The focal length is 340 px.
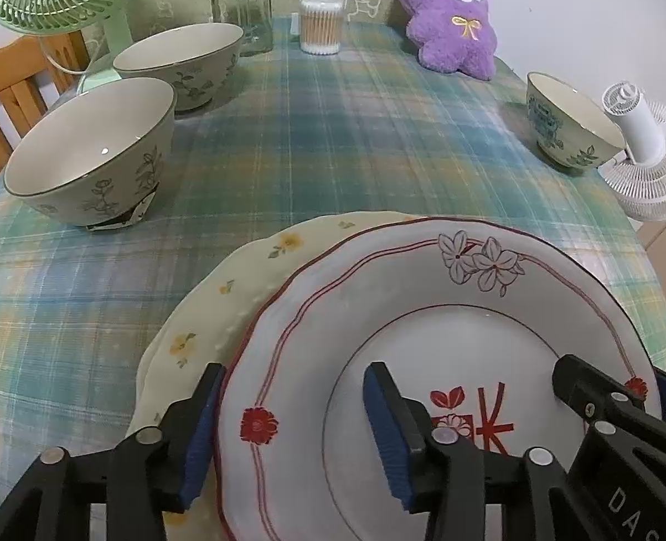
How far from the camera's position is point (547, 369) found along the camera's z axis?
126mm

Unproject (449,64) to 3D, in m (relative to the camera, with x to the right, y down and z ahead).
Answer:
(0.161, -0.269, 0.370)

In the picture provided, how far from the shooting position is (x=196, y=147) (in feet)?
0.829

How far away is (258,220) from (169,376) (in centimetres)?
12.4

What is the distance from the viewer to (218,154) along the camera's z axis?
24.7cm

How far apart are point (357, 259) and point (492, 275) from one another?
63mm

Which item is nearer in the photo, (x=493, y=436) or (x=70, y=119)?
(x=493, y=436)

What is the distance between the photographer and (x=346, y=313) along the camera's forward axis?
13.0 cm

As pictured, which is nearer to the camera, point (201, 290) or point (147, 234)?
point (201, 290)

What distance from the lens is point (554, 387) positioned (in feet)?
0.394

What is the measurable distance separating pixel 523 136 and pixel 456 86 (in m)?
0.108

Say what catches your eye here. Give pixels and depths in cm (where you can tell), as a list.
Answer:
- glass jar [243, 4]
- plaid-covered table [345, 133]: 27.4 cm
- purple plush [449, 14]: 33.2 cm
- cotton-swab tub [320, 26]: 34.4 cm
- white fan [649, 160]

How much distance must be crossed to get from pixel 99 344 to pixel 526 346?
0.220 m

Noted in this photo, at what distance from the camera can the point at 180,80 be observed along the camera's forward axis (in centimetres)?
22.4

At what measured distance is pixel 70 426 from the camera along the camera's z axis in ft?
0.419

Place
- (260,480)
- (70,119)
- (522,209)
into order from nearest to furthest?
(260,480) → (70,119) → (522,209)

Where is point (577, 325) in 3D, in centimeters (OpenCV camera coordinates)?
(11.2, 2.3, 12.4)

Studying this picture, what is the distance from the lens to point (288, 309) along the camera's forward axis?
4.73 inches
